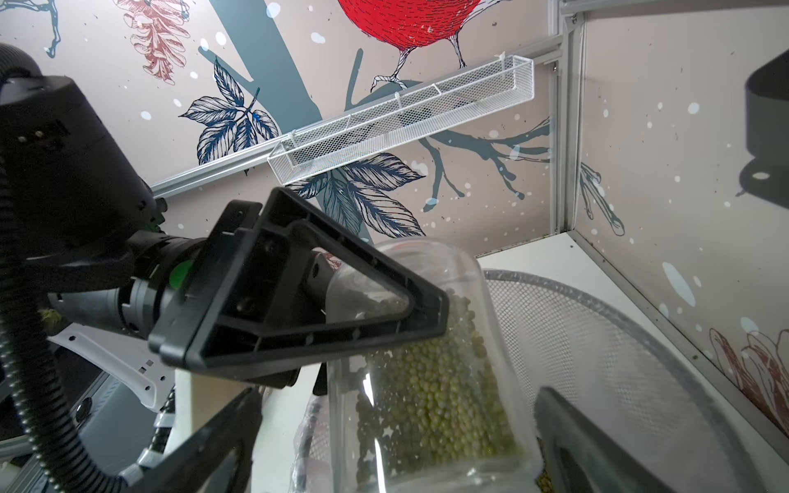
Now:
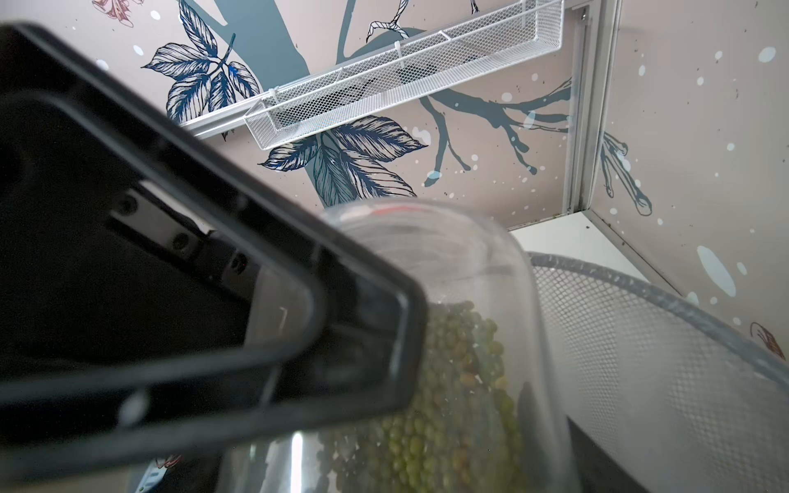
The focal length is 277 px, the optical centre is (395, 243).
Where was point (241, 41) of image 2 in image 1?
[264, 93]
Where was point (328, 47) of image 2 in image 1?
[338, 96]
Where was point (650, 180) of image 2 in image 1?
[623, 206]
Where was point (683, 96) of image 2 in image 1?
[639, 136]
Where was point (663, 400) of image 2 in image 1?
[602, 381]
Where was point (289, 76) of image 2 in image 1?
[304, 120]
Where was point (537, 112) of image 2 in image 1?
[521, 146]
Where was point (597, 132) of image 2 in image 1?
[575, 162]
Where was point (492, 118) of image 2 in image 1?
[482, 152]
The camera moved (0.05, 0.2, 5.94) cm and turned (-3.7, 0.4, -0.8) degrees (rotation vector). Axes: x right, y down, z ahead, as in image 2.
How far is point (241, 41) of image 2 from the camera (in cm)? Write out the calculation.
Match in image 1: (264, 93)
Lens distortion: small, but non-square pixels can throw off triangulation
Estimated depth ≈ 44.0 cm
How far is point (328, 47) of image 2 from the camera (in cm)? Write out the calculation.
Match in image 1: (338, 96)
Lens distortion: small, but non-square pixels can throw off triangulation
Estimated depth ≈ 45.1 cm
